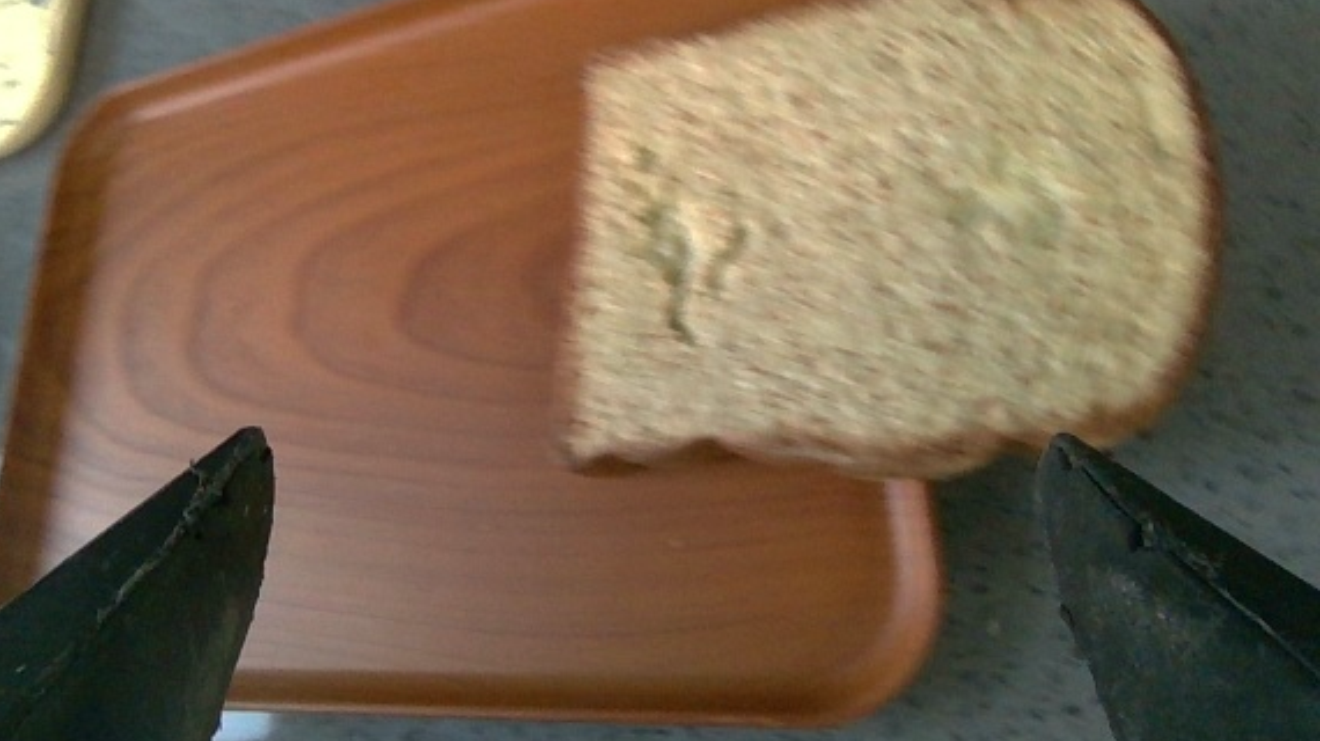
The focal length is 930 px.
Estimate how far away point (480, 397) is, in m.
0.269
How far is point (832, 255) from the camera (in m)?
0.217
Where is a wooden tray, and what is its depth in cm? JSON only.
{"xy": [309, 239], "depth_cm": 31.4}
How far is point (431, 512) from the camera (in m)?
0.264
